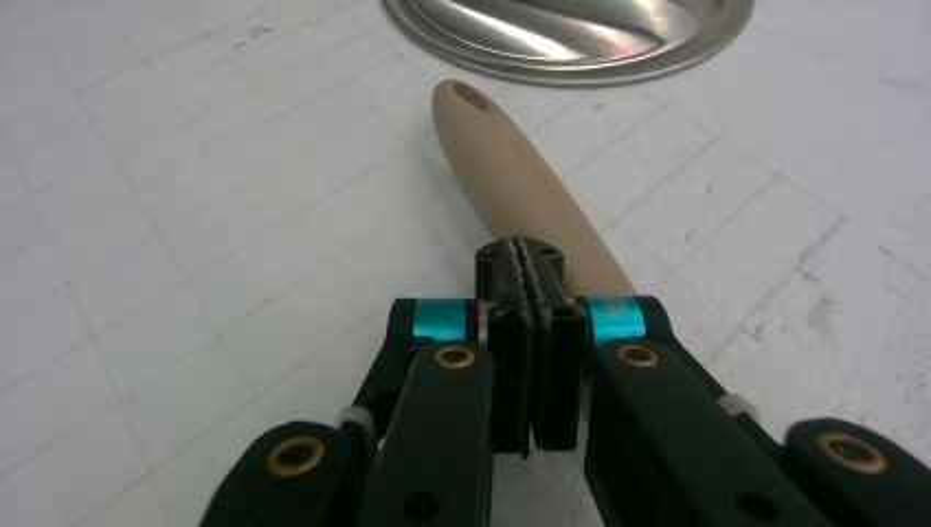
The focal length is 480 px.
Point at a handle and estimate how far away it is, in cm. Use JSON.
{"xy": [525, 205], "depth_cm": 9.9}
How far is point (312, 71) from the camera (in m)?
0.164
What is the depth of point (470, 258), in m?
0.121
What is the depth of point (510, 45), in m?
0.161
